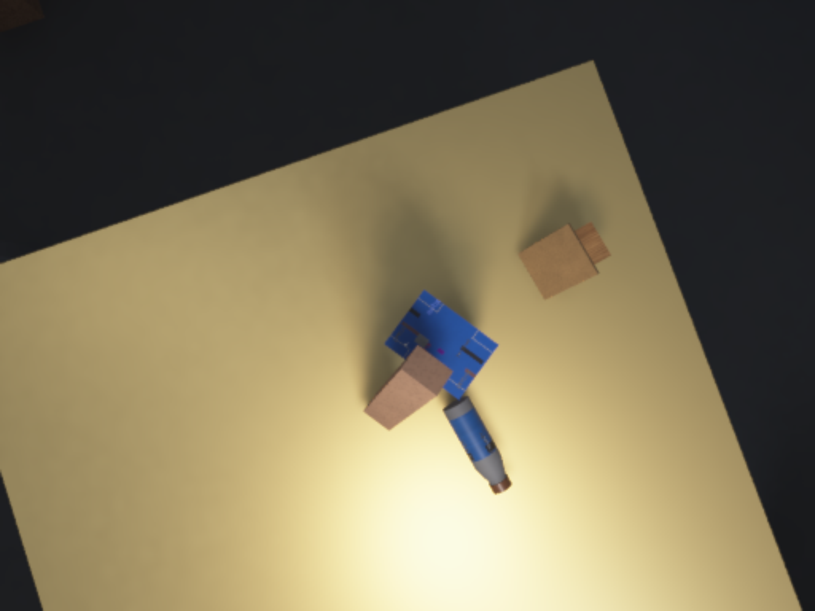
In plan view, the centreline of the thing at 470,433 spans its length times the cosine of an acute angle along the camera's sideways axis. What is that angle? 61°.
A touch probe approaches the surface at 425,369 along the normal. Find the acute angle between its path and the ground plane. 65°.
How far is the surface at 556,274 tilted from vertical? 44°.
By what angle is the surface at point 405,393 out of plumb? 25°.
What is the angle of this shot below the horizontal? 87°.
